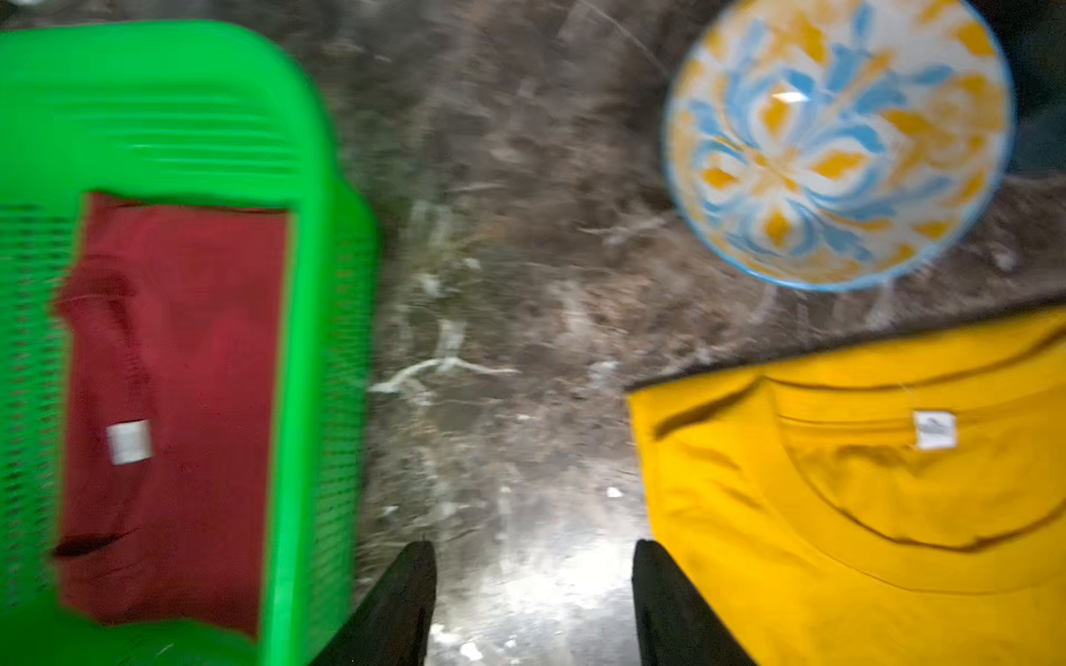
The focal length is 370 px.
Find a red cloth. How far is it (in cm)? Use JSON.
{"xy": [168, 301], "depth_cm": 25.5}
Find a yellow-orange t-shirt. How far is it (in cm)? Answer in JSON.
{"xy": [868, 539], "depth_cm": 19.0}
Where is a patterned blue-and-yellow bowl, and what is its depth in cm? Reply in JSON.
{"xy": [838, 128], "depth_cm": 18.7}
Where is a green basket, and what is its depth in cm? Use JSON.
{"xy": [153, 112], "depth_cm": 19.5}
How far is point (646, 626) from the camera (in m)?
0.083
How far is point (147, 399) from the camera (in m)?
0.259
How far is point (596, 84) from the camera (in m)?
0.225
